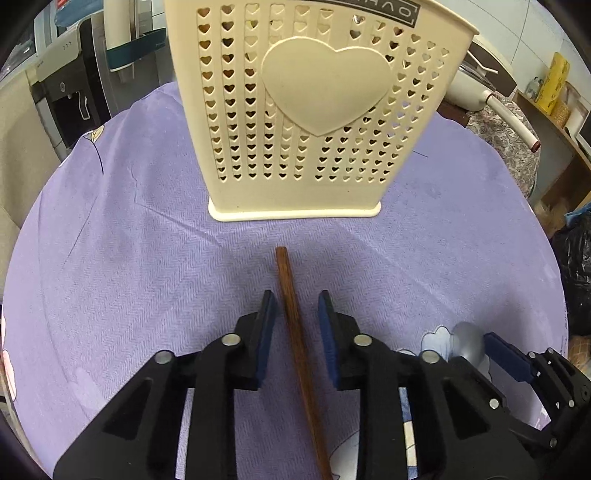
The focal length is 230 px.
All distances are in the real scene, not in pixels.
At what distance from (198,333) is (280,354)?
0.156ft

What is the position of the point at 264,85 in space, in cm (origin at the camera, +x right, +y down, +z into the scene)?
(-1.3, -6.3, 7.8)

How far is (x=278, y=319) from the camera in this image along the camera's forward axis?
123mm

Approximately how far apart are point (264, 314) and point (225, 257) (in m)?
0.057

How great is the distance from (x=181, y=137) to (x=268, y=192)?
0.459ft

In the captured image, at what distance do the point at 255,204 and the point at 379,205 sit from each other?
3.78 inches

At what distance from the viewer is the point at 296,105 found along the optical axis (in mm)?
88

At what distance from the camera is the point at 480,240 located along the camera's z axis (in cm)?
16.8

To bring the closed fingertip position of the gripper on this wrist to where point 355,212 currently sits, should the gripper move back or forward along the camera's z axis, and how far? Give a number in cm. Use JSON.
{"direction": "forward", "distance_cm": 3.4}

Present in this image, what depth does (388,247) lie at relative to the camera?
0.511ft

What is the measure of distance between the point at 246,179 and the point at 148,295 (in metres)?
0.096

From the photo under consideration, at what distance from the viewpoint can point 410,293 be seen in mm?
138

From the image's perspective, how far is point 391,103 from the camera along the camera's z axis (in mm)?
88

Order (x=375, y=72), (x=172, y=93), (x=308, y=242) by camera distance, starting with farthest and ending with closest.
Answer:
(x=172, y=93)
(x=308, y=242)
(x=375, y=72)

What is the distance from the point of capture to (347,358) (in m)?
0.073

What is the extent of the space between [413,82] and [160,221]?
181 millimetres

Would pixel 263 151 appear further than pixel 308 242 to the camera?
No

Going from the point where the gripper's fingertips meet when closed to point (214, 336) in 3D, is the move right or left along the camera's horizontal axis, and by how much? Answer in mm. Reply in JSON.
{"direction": "left", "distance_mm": 45}

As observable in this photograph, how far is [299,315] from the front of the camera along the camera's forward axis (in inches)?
4.93

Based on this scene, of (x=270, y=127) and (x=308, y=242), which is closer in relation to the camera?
(x=270, y=127)

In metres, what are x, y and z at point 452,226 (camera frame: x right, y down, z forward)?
(0.144, -0.011, 0.173)

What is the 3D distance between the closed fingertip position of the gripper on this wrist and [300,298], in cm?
0.3

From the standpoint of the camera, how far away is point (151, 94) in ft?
0.833

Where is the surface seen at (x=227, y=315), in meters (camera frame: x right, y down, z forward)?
(-0.039, 0.044, 0.120)

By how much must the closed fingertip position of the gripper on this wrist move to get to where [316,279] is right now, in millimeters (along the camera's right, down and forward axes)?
(13, -10, 8)

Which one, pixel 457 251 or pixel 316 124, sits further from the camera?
pixel 457 251

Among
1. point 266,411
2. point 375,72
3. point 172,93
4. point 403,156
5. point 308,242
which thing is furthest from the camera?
point 172,93
